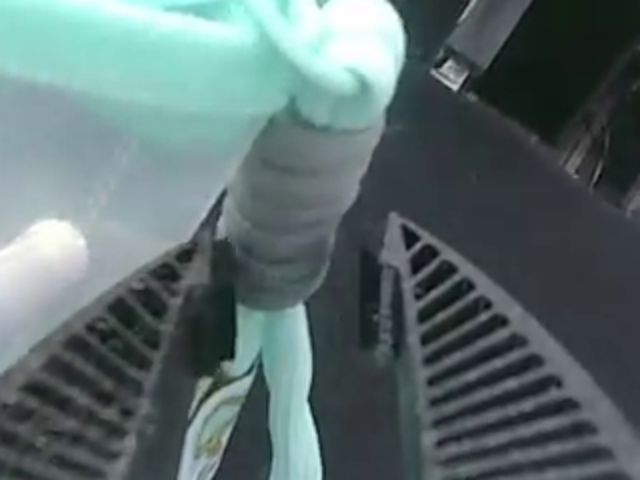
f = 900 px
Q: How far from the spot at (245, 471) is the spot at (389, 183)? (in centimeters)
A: About 15.5 centimeters.
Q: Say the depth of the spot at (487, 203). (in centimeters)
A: Maybe 42.5 centimeters.
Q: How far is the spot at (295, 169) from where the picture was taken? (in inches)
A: Roughly 4.9 inches.
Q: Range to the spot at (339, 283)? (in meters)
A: 0.360 meters from the camera.
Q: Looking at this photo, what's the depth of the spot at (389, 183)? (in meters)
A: Close to 0.405 meters.
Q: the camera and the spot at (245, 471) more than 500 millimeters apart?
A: nope
